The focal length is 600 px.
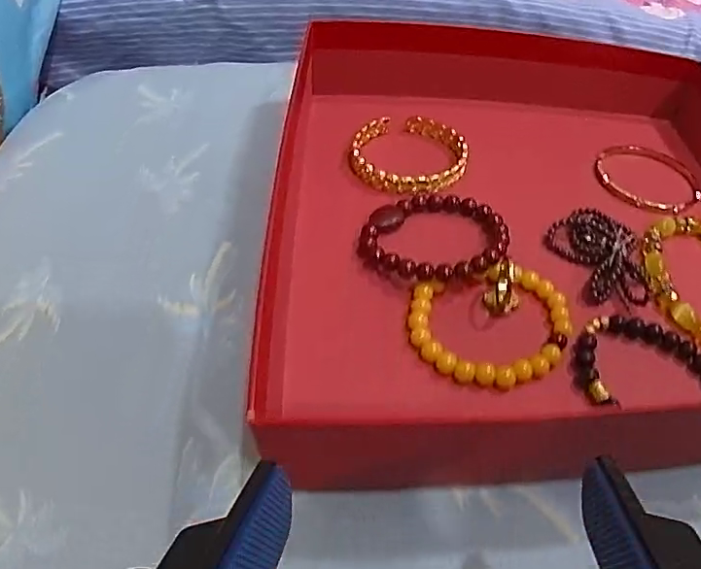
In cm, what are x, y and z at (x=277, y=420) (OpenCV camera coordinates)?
(-1.9, 3.4, 14.5)

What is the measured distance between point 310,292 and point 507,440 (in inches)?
4.23

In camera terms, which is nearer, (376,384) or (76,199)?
(376,384)

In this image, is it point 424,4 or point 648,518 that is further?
point 424,4

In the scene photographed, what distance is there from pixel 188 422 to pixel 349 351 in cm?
6.4

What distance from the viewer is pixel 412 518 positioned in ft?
0.579

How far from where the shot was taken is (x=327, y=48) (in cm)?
31.3

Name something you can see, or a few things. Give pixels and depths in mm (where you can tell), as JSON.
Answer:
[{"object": "red tray", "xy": [530, 452], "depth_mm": 162}, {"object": "orange bead bracelet", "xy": [488, 329]}]

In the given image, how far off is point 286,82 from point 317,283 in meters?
0.168

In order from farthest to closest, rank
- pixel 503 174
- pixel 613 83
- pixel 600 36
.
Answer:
pixel 600 36, pixel 613 83, pixel 503 174

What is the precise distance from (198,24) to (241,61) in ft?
0.141

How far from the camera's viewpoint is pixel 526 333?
223 millimetres

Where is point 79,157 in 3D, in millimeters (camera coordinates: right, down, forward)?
(-151, -70, 302)

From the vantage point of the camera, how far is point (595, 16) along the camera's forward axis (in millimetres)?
378

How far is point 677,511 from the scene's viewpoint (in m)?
0.172

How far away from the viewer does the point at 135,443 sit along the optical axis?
193mm

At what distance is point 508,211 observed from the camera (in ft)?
0.890

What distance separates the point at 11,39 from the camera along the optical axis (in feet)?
1.042
